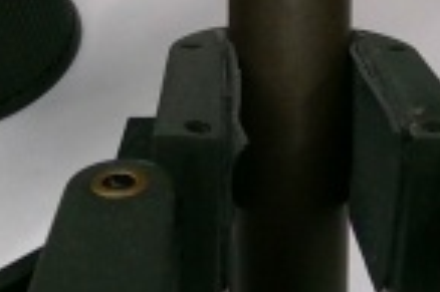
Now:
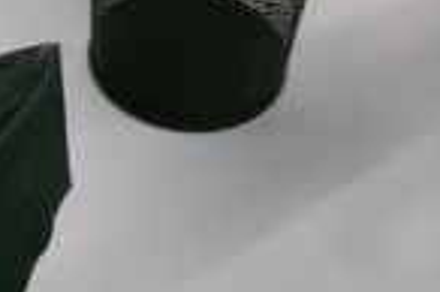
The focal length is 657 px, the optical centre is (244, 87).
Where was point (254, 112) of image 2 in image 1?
[52, 79]
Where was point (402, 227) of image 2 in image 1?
hidden
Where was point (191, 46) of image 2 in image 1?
out of view
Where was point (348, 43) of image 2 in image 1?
out of view
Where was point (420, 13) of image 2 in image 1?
out of view
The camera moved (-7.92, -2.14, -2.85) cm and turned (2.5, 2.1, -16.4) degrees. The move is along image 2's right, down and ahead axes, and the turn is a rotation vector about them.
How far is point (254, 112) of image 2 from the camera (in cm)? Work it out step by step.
In image 1: (52, 79)
Lens distortion: small
Corrected for the turn = (52, 79) rotated by (-2.5, -2.1, 16.4) degrees = (32, 49)
Parallax in x = 32 - 254 = -222 px
Pixels from centre = 32 - 244 = -212 px
Depth = (focal length · move right - pixels from centre · move ahead) / parallax = (657 · (-7.92) - (-212) · (-2.85)) / (-222) = (-5203.44 - 604.2) / (-222) = -5807.64 / (-222) = 26.2 cm
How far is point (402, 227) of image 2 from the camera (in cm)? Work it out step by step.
In image 1: hidden, so can't triangulate
Estimated depth ≈ 23.6 cm
